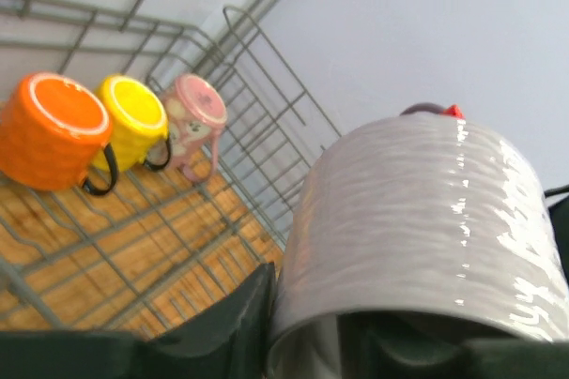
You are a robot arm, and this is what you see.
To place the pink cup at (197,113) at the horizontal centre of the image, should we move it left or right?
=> Right.
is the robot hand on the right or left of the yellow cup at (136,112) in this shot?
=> Right.
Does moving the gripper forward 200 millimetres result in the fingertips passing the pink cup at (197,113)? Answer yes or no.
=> No.
